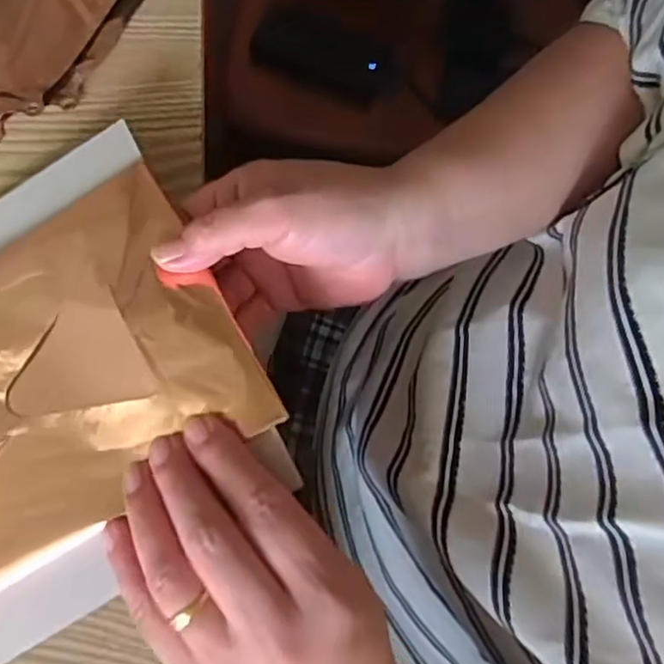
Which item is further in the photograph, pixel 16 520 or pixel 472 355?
pixel 472 355

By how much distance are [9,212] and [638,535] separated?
0.297 m

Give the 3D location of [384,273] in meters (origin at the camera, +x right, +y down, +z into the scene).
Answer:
(0.022, -0.029, 0.307)

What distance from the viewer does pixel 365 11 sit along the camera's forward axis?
73.1 centimetres

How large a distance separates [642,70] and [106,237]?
0.265 metres

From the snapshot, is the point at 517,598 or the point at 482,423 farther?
the point at 482,423

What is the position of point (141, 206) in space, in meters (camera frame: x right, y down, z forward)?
(-0.088, -0.059, 0.292)

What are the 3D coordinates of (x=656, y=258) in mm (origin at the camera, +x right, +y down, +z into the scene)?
(115, -29, 252)

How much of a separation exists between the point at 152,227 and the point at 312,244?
72mm

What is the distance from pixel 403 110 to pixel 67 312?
55.5 cm

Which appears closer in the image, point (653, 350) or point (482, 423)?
point (653, 350)

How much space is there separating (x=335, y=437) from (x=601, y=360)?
225 mm

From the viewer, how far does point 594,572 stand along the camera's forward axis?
0.902 feet

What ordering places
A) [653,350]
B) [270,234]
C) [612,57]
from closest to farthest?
[653,350] → [270,234] → [612,57]

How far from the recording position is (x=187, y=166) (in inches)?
13.75

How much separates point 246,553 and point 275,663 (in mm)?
35

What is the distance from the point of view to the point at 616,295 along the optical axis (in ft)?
0.874

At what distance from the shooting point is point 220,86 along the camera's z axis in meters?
0.700

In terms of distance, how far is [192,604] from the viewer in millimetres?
245

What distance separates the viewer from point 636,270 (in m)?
0.258

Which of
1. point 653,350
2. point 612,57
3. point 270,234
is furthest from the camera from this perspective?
point 612,57

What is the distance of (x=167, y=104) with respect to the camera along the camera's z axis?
0.358m

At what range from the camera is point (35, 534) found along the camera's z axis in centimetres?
28.6
